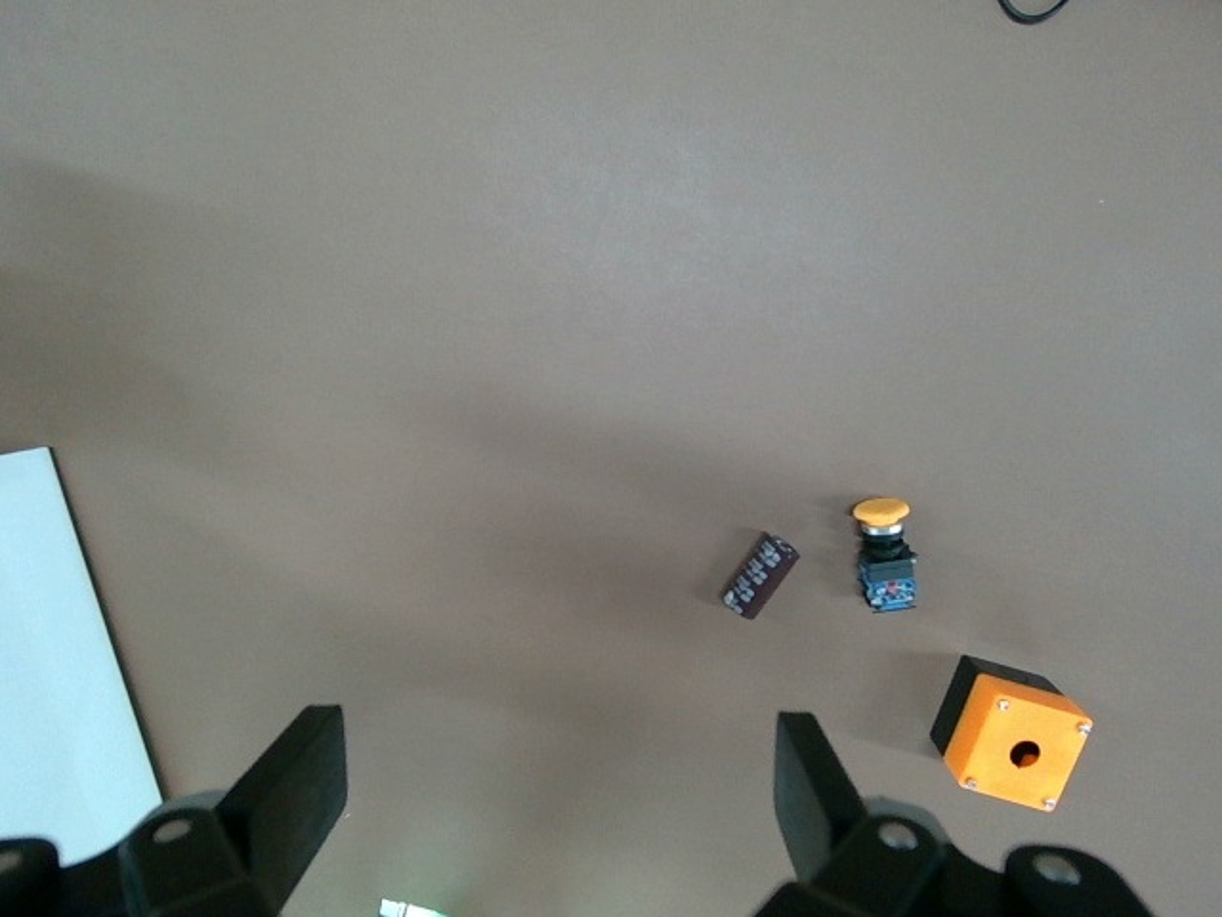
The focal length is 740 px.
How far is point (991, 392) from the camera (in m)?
0.535
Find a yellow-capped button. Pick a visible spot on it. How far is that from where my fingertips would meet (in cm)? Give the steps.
Where the fingertips would meet: pixel (566, 730), depth ≈ 16.4 cm
Yellow-capped button: pixel (884, 511), depth ≈ 53.2 cm
Forward = object depth - fingertip depth = 53.2 - 16.4 = 36.8 cm
Right of the fingertips ≈ 20.5 cm
Down from the fingertips ≈ -2.4 cm
Distance = sqrt(forward^2 + right^2 + down^2) = sqrt(36.8^2 + 20.5^2 + (-2.4)^2) = 42.2 cm
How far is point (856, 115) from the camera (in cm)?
50.4
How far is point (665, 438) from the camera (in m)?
0.557
